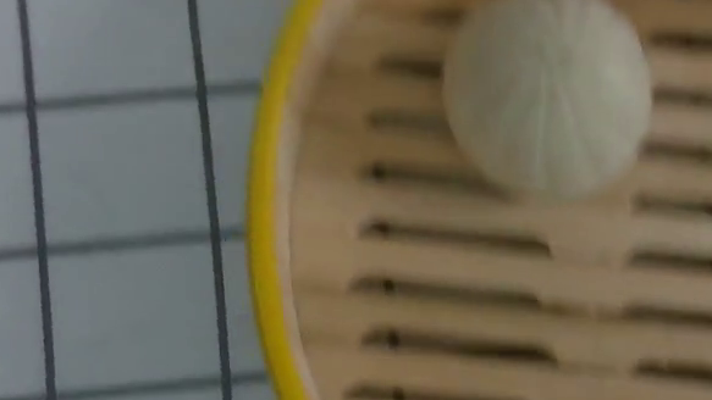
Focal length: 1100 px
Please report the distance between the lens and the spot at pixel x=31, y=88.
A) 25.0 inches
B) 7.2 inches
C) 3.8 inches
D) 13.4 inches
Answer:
D
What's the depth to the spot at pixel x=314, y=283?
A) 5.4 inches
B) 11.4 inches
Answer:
B
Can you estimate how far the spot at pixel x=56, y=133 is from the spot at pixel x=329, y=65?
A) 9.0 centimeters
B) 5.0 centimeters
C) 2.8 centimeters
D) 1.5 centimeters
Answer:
A
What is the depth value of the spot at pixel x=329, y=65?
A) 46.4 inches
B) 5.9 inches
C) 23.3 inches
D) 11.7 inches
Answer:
D
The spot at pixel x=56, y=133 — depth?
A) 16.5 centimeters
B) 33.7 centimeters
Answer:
B
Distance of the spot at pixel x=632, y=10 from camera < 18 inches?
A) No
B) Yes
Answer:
B
